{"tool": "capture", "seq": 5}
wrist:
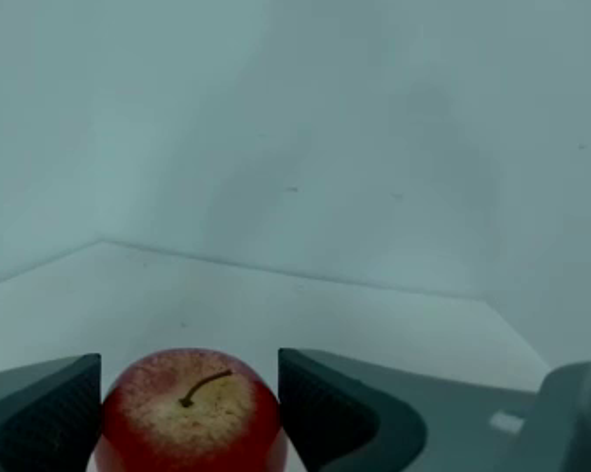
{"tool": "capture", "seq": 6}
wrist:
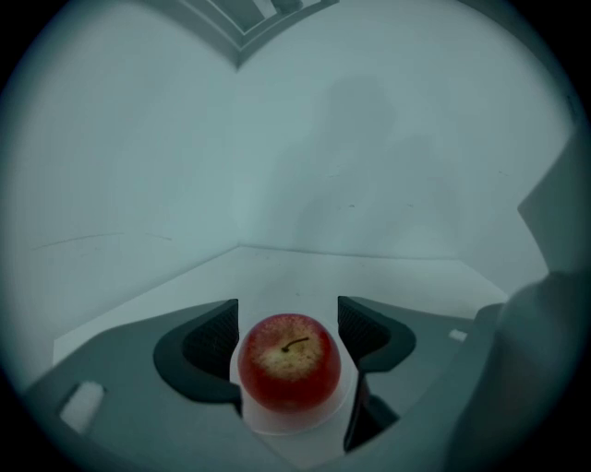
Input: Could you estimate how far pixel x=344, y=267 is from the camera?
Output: approx. 0.389 m
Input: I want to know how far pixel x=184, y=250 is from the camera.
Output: approx. 0.347 m
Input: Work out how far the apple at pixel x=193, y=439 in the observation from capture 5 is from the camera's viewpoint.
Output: approx. 0.065 m
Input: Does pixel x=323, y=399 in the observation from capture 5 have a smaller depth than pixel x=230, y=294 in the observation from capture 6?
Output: yes
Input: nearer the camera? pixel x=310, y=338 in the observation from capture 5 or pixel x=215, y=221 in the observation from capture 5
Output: pixel x=310, y=338 in the observation from capture 5
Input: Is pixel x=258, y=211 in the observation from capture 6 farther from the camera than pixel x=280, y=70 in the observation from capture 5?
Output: yes
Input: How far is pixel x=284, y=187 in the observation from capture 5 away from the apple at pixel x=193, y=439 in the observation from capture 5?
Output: approx. 0.430 m
